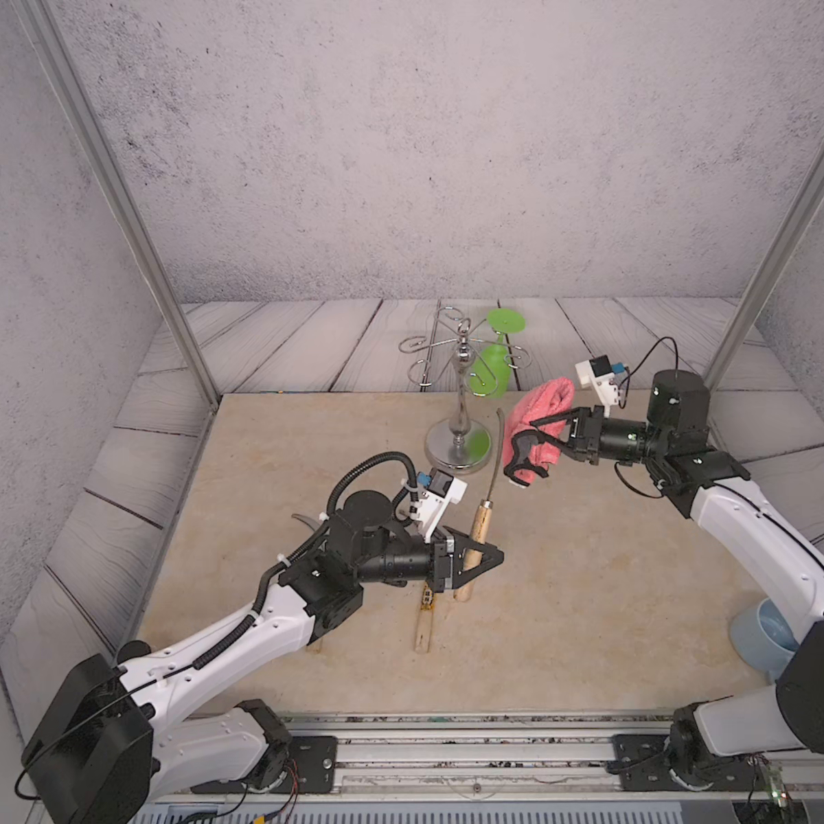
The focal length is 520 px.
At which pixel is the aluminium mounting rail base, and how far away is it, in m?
(382, 769), 0.756 m
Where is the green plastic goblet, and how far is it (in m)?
(494, 361), 1.007 m
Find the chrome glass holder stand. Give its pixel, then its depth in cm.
(460, 441), 111.4 cm
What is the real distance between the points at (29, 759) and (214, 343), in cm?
88.4
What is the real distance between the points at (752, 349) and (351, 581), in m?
0.980
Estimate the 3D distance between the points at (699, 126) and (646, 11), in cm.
19.8
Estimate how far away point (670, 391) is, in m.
0.619
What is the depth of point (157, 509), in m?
1.039
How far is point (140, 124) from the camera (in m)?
0.827
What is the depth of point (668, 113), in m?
0.826
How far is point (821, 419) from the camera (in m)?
0.908
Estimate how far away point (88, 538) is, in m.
0.824
